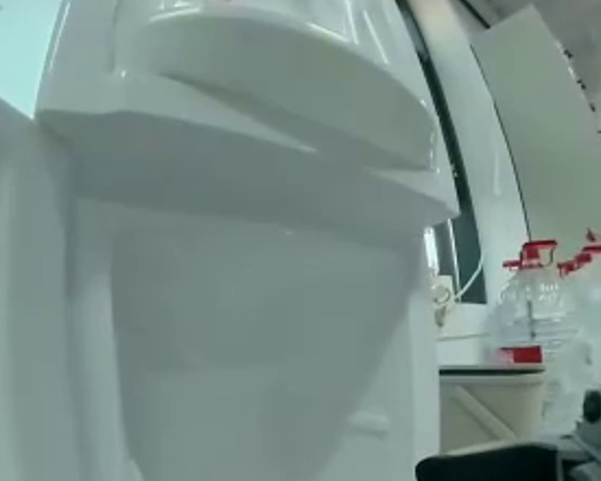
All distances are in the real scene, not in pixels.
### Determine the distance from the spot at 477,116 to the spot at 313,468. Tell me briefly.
~195.2 cm

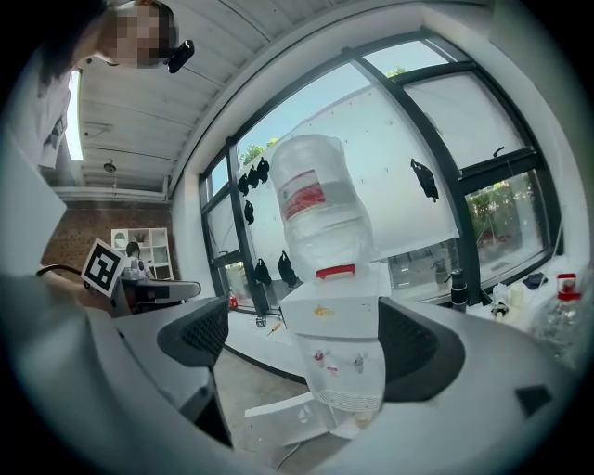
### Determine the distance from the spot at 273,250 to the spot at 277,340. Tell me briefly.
~77.2 cm

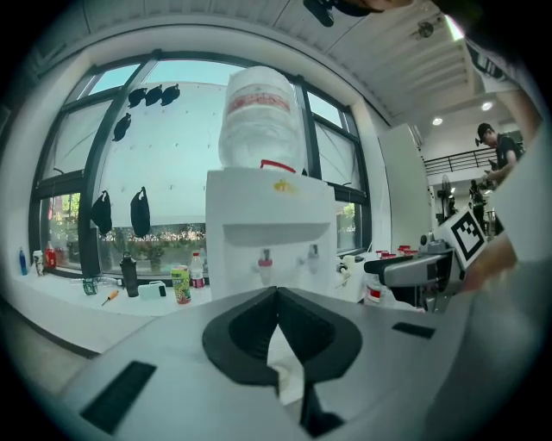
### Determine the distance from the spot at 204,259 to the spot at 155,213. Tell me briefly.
~44.5 cm

